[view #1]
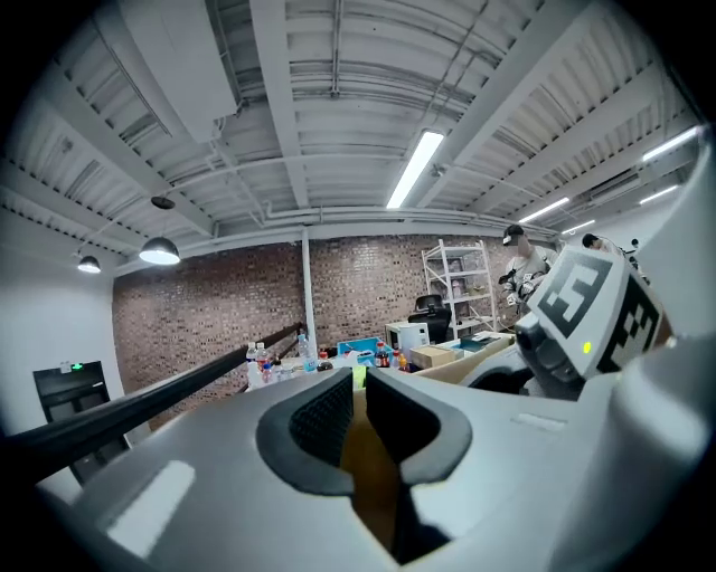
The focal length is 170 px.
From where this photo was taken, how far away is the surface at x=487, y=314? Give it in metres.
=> 3.13
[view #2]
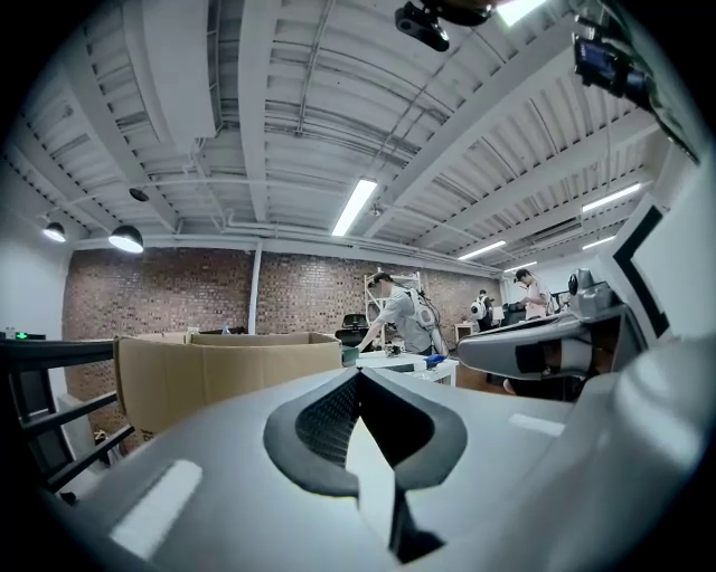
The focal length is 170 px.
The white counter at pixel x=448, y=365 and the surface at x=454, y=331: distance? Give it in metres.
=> 4.09
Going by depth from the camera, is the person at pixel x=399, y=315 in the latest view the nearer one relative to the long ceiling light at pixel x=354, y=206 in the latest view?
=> Yes.
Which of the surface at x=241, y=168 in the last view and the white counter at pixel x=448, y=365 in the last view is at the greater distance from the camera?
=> surface at x=241, y=168 in the last view
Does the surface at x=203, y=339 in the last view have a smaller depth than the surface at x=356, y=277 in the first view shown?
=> Yes.
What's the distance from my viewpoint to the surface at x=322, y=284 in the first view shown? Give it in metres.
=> 2.75
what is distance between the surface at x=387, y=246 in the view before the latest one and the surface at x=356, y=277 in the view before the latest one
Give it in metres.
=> 0.83
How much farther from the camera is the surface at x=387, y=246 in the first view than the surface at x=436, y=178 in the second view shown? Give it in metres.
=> 0.96
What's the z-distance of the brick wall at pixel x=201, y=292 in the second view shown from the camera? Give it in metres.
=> 2.32
